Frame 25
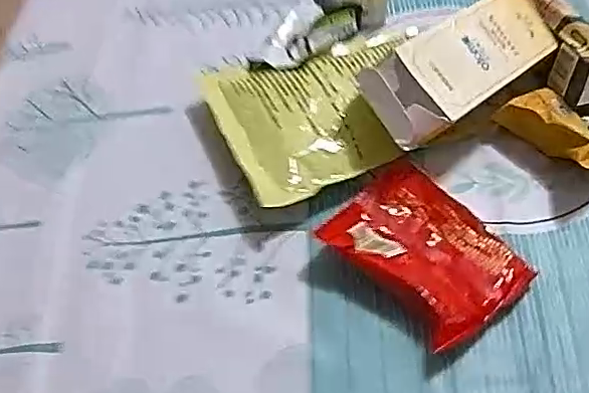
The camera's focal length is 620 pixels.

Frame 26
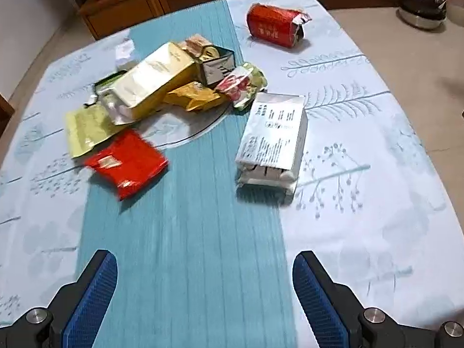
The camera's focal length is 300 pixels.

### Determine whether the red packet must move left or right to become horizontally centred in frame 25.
left

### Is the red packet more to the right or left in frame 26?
left

